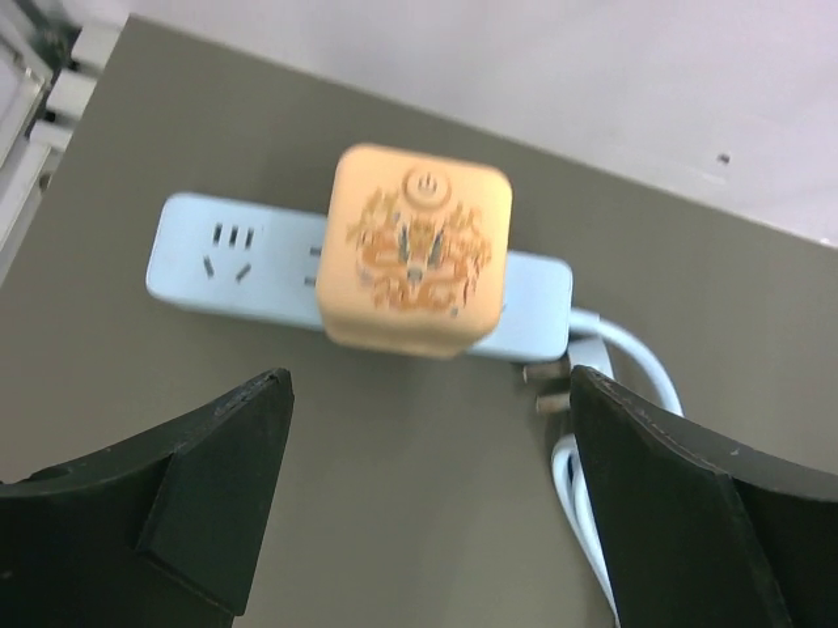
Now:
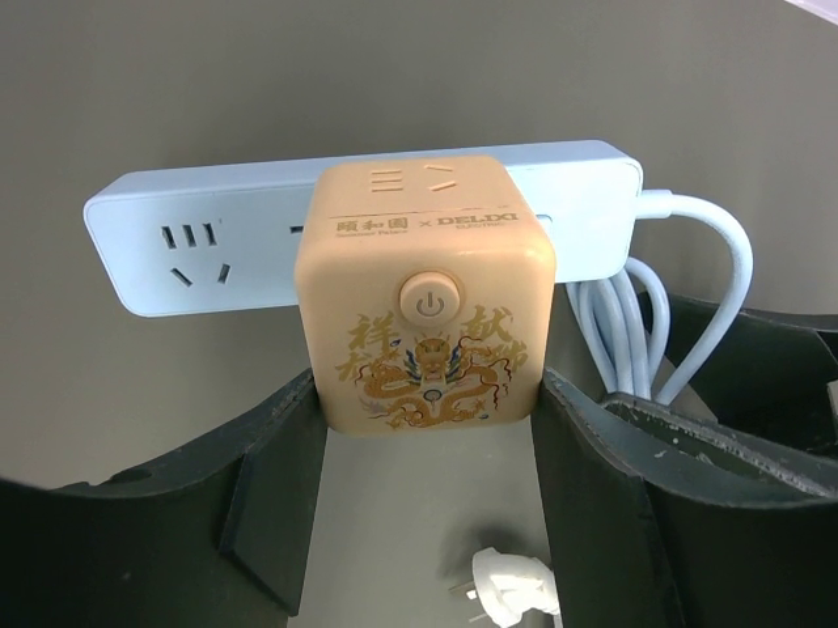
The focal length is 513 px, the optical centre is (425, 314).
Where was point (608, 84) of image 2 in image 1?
[712, 374]
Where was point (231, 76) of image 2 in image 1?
[306, 391]
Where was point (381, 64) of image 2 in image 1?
[464, 369]
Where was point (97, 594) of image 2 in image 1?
on the gripper
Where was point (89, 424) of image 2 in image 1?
out of view
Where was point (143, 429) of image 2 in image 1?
out of view
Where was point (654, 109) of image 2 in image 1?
[766, 399]
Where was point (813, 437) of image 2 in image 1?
moved
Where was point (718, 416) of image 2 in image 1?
out of view
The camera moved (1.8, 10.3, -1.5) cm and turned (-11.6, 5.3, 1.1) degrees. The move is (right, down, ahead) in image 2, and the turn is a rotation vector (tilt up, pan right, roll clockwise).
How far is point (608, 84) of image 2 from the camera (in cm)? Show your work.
In image 1: (712, 374)
Lens distortion: small
Without the rotation = (712, 374) rotated by (11.6, -5.3, -1.1) degrees = (652, 265)
Disparity in y = 265 − 84 = 181 px
Pixels from centre = 265 − 314 = -49 px
Depth = (focal length × move down − pixels from centre × move ahead) ÷ disparity = (513 × 10.3 − (-49) × (-1.5)) ÷ 181 = (5283.9 − 73.5) ÷ 181 = 5210.4 ÷ 181 = 28.8 cm
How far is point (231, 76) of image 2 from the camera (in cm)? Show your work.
In image 1: (306, 391)
Lens distortion: small
Without the rotation = (306, 391) rotated by (11.6, -5.3, -1.1) degrees = (257, 290)
Disparity in y = 290 − 76 = 214 px
Pixels from centre = 290 − 314 = -24 px
Depth = (focal length × move down − pixels from centre × move ahead) ÷ disparity = (513 × 10.3 − (-24) × (-1.5)) ÷ 214 = (5283.9 − 36) ÷ 214 = 5247.9 ÷ 214 = 24.5 cm
